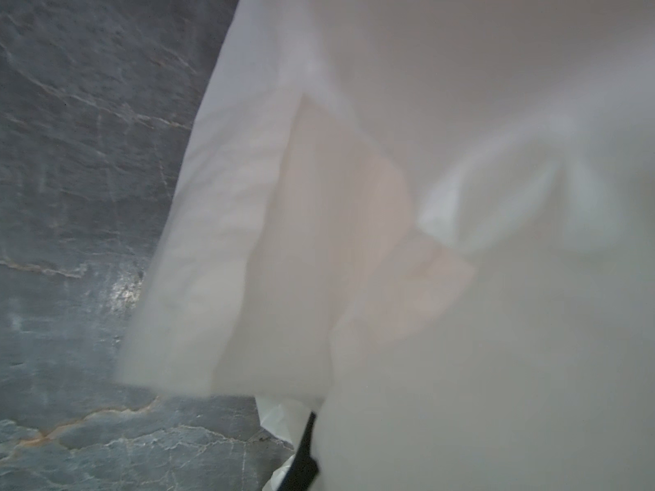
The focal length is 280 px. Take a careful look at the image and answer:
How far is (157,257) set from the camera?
110 millimetres

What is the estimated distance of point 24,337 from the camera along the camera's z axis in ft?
0.341

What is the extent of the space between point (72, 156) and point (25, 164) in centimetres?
1.3

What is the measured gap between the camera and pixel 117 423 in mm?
122

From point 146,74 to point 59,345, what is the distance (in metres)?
0.098

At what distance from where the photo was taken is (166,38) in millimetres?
93

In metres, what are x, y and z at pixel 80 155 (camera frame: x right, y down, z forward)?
(-0.082, -0.028, 0.095)

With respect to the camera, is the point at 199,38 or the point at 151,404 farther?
the point at 151,404

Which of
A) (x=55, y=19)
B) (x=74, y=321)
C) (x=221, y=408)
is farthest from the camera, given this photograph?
(x=221, y=408)

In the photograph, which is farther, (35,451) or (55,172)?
(35,451)

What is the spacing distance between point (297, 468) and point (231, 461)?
0.305 feet

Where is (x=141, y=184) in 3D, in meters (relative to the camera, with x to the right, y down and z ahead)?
(-0.067, -0.021, 0.102)

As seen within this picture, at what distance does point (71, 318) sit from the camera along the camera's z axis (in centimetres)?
10.7

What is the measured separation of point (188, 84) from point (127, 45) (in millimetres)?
19

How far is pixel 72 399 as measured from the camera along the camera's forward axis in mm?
114

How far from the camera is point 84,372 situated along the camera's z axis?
0.370 ft

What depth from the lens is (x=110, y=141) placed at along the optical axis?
0.096m

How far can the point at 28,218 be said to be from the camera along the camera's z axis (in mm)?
95

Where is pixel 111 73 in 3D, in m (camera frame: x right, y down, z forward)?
(-0.070, -0.053, 0.092)

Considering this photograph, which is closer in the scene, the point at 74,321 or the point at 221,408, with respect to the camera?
the point at 74,321

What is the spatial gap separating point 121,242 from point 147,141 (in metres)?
0.036

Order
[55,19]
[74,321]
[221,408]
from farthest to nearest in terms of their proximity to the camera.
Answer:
[221,408], [74,321], [55,19]

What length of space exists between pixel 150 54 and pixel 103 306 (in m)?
0.087
